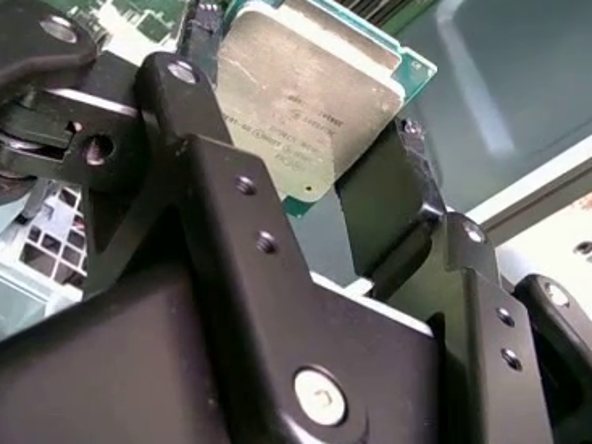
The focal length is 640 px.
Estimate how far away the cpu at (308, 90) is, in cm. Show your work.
True size ≈ 4.6 cm
Opposite edges: (225, 15), (369, 145)
Apparent size = √((369 - 225)² + (145 - 15)²) = 194 px
Distance = focal length · true size / apparent size = 640 · 4.6 / 194 = 15.2 cm
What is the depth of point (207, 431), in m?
0.067
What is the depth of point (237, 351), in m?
0.070
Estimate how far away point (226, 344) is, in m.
0.072
